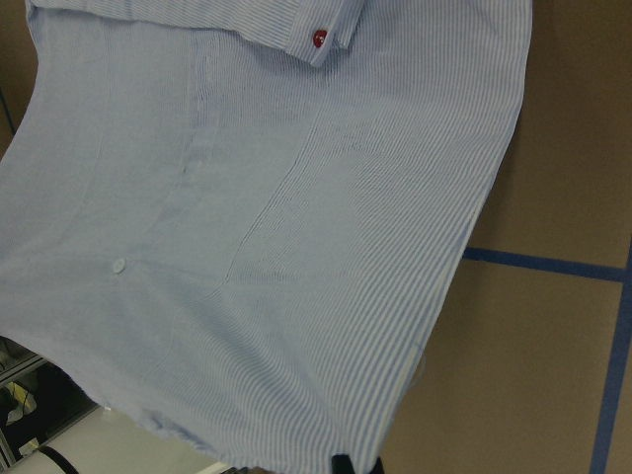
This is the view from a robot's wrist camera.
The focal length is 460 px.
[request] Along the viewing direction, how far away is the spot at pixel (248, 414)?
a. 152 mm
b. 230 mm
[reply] b
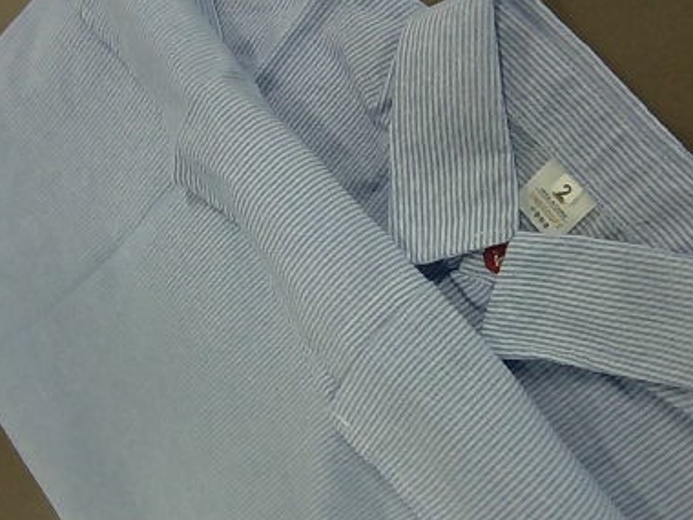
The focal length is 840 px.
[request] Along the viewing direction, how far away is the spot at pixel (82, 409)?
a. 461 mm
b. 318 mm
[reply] a
